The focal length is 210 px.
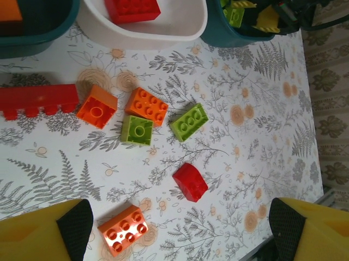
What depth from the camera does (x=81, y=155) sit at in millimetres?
234

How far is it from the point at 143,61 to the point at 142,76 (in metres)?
0.021

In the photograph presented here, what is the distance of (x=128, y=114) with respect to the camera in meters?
0.268

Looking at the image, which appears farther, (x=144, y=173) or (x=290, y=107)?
(x=290, y=107)

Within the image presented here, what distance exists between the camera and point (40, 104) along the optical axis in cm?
18.7

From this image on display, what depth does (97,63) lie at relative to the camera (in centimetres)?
25.2

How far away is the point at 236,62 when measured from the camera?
41.4 centimetres

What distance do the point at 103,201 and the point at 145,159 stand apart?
73mm

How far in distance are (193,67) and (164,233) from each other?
252 mm

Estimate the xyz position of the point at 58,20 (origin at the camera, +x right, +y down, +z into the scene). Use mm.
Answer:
(-118, -110, 209)

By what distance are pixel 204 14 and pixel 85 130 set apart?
20.8 centimetres

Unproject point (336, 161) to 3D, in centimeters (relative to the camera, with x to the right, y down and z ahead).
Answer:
(47.9, 9.1, 62.8)

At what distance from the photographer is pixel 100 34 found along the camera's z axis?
22.2cm

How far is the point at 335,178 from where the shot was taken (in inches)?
24.97

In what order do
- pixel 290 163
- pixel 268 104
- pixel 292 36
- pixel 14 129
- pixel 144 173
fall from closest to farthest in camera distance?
1. pixel 14 129
2. pixel 144 173
3. pixel 268 104
4. pixel 290 163
5. pixel 292 36

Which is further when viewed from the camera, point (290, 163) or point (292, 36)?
point (292, 36)

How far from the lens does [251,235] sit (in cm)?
39.6

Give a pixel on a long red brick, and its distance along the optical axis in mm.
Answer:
[38, 99], 187 mm

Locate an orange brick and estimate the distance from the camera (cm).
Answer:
[123,230], 23.1 cm
